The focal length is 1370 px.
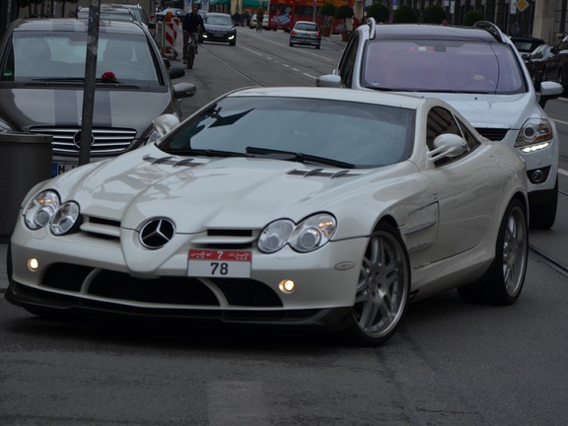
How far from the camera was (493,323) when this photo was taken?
7.91 meters

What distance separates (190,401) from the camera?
554 centimetres

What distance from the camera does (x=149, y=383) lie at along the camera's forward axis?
5862mm

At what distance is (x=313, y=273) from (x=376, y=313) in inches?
25.3

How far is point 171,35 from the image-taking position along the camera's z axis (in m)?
42.8

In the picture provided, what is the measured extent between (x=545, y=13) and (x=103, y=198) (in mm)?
72776

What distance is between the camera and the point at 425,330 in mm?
7528

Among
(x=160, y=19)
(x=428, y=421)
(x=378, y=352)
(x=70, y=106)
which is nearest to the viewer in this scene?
(x=428, y=421)

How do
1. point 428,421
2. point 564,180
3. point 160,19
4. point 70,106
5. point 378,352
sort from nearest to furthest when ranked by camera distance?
point 428,421, point 378,352, point 70,106, point 564,180, point 160,19

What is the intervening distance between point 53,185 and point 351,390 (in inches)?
82.5

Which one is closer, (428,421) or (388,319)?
(428,421)

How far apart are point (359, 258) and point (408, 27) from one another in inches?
310

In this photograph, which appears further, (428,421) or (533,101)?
(533,101)

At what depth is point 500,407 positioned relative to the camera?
18.9ft

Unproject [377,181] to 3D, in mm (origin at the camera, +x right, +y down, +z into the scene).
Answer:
(484, -161, 7131)

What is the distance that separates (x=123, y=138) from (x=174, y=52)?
35.1m

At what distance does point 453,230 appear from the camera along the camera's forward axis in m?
7.80

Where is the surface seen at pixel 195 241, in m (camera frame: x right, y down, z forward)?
(-0.41, 0.13, 6.39)

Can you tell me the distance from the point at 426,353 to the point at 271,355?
0.84 m

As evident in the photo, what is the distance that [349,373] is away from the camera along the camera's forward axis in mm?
6272

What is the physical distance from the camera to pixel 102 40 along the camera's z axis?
1328 cm

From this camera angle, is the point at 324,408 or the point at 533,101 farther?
the point at 533,101

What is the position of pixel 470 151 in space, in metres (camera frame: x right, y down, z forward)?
(1.17, -0.39, 8.62)
